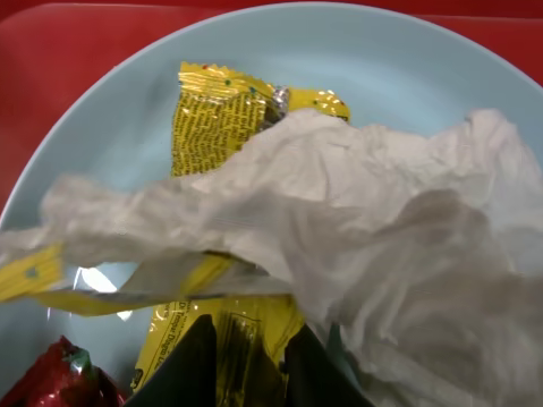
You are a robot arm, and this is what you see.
Input: Depth to the point at column 535, row 25, please.
Output: approximately 14.6 cm
Input: So how far away from us is the point at column 295, row 74 in this picture?
Output: approximately 12.5 cm
Input: Range to the point at column 316, row 45?
Output: approximately 12.1 cm
Input: Tell me if the point at column 463, row 298 is nearer to the camera than 8 cm.
Output: nope
